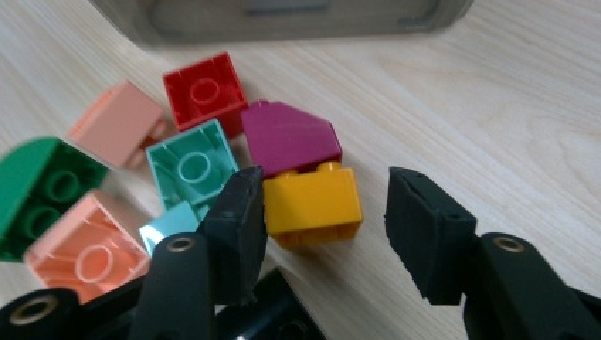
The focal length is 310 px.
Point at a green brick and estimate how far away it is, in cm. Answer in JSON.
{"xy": [41, 187], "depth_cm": 12.2}
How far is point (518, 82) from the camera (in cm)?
15.1
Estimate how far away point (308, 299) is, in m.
0.121
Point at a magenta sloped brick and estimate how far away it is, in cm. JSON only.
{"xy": [289, 136], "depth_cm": 11.3}
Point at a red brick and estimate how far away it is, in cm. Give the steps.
Location: (204, 88)
Edge pixels: (173, 116), (241, 89)
Size in the image = √((241 - 173)² + (116 - 89)²) = 73 px
True size ≈ 3.2 cm
Distance from the camera = focal length · true size / size in the image = 310 · 3.2 / 73 = 13.6 cm
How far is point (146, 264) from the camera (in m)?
0.108
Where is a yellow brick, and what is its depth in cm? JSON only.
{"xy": [313, 206], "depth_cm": 10.2}
